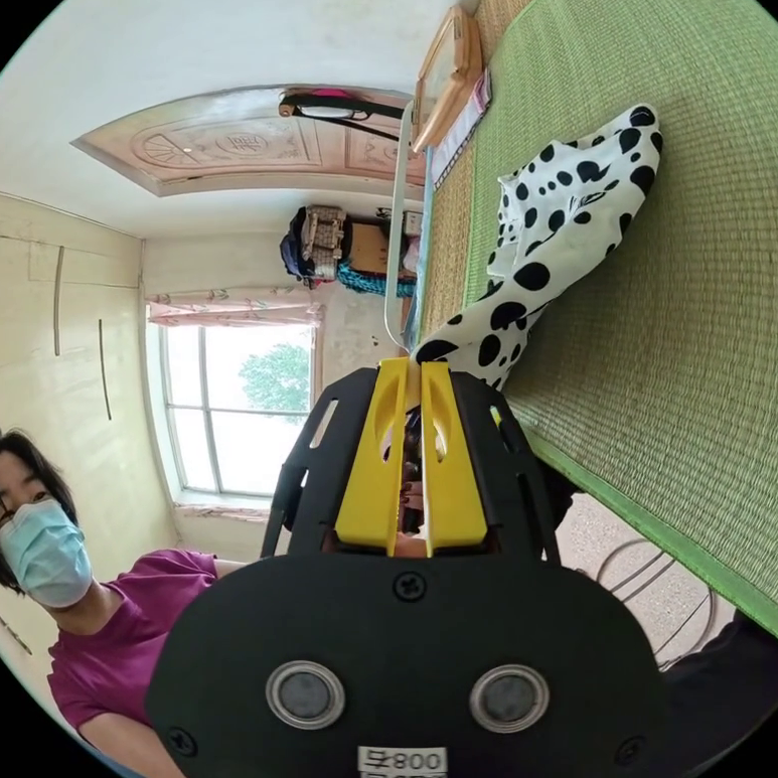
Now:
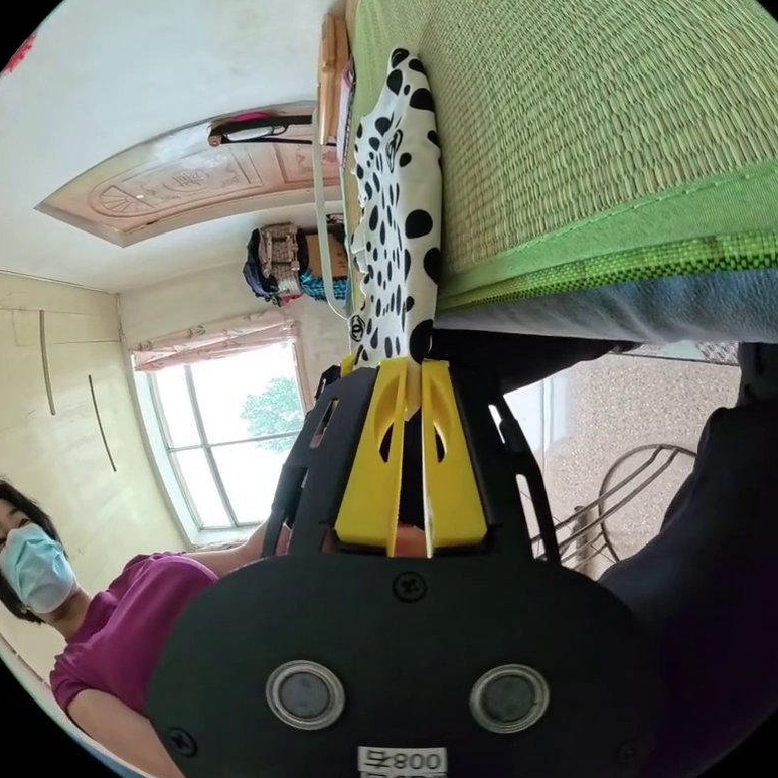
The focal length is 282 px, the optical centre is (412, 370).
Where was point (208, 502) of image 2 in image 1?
[197, 464]
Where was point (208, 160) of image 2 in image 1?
[271, 127]
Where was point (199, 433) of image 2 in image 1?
[202, 395]
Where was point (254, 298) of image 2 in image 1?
[285, 274]
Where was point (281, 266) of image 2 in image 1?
[322, 250]
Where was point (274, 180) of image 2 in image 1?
[334, 162]
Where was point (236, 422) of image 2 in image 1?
[241, 392]
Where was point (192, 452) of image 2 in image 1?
[191, 412]
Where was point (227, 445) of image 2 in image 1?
[228, 412]
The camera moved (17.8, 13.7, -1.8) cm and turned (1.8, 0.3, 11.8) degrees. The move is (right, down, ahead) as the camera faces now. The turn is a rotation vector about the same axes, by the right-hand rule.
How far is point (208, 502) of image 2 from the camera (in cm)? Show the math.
Match in image 1: (197, 464)
Lens distortion: too large to triangulate
Depth by eye ≈ 302.8 cm
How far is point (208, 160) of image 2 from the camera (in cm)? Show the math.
Match in image 1: (271, 127)
Lens distortion: too large to triangulate
Depth by eye ≈ 102.0 cm
